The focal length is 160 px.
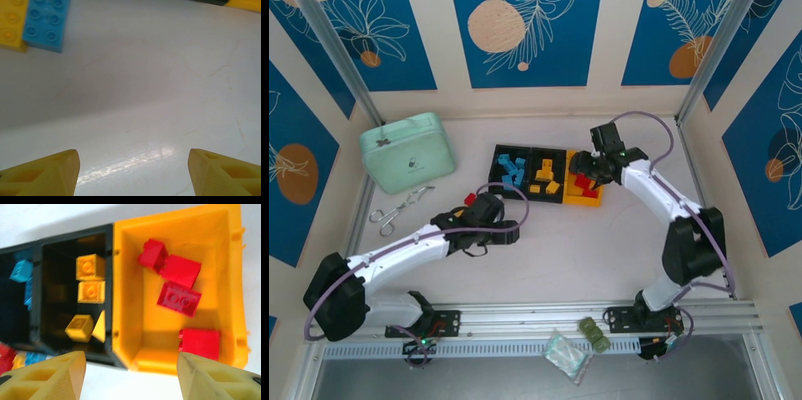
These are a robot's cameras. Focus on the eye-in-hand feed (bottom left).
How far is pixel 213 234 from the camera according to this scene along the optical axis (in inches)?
7.16

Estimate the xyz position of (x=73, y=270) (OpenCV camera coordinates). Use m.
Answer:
(-0.097, -0.054, 0.277)

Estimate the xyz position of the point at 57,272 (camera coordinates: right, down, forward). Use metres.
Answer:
(-0.112, -0.045, 0.245)

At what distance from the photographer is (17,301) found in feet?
1.00

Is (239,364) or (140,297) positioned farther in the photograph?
(140,297)

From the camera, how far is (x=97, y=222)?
0.917 feet

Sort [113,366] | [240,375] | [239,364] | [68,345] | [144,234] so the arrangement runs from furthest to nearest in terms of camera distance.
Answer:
[68,345]
[113,366]
[144,234]
[239,364]
[240,375]

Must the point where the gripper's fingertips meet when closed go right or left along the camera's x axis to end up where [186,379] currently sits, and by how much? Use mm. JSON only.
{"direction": "right", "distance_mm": 27}

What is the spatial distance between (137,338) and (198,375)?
0.15 metres

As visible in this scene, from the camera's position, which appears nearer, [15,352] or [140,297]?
[140,297]

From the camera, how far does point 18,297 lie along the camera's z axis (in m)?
0.31

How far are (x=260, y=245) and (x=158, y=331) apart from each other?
16.3 centimetres

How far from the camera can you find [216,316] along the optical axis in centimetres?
19.9

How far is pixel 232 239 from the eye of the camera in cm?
13.6

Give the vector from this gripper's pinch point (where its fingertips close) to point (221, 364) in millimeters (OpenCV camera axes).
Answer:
(42, -4, -19)

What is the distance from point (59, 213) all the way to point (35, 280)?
0.17m

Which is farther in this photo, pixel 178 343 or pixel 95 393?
pixel 95 393

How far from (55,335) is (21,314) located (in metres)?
0.12

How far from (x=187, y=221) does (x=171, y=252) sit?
66 millimetres

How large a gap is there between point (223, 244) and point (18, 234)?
0.41 meters

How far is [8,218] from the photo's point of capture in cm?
37.4

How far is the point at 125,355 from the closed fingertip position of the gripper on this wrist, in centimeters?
9.0

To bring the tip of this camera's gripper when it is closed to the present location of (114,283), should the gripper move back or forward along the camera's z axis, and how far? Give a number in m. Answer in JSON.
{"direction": "forward", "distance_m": 0.079}

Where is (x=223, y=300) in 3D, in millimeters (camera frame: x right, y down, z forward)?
(96, -1, 163)

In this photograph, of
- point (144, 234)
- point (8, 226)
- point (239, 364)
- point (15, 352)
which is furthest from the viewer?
point (8, 226)

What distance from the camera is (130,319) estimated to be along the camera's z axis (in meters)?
0.19

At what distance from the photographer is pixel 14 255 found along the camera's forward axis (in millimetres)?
263
